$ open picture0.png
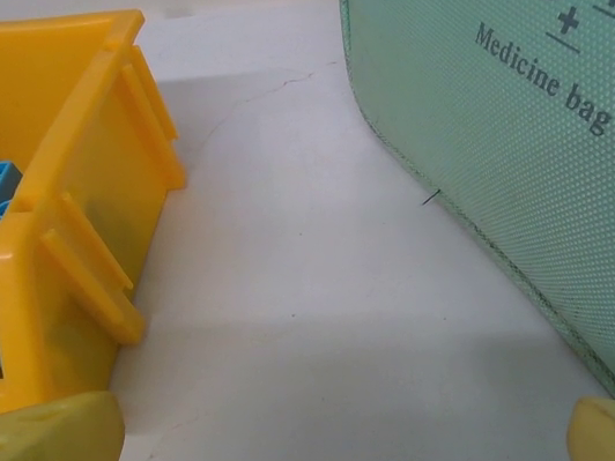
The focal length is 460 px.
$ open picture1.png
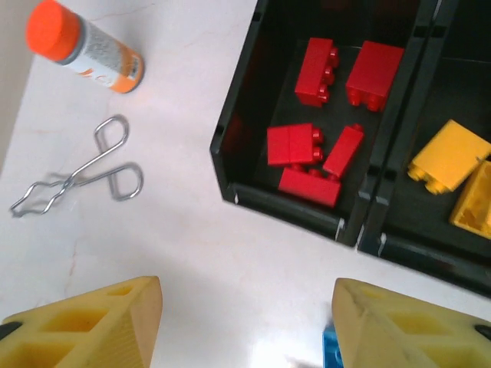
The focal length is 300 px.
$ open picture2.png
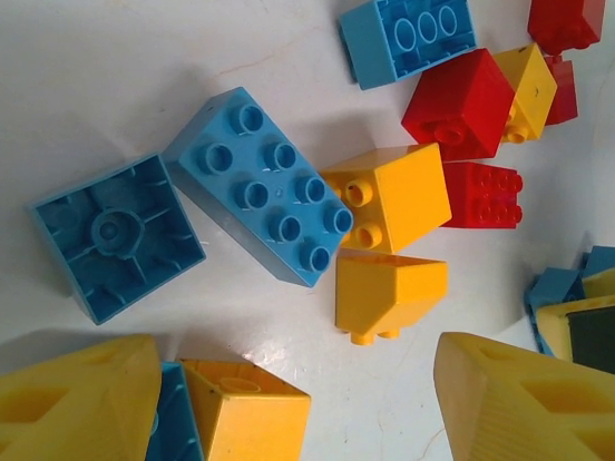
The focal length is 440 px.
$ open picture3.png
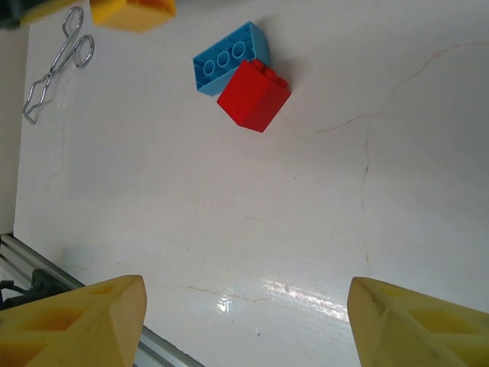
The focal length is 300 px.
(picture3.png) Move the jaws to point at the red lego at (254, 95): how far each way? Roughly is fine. right 0.00 m and up 0.03 m
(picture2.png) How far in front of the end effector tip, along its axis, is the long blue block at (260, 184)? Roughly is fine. approximately 0.05 m
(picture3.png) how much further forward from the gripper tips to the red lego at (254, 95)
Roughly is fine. approximately 0.15 m
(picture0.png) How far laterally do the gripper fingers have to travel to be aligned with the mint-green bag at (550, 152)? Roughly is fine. right 0.06 m
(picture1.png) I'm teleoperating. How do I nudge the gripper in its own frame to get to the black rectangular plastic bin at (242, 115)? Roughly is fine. left 0.00 m, up 0.01 m and forward 0.17 m
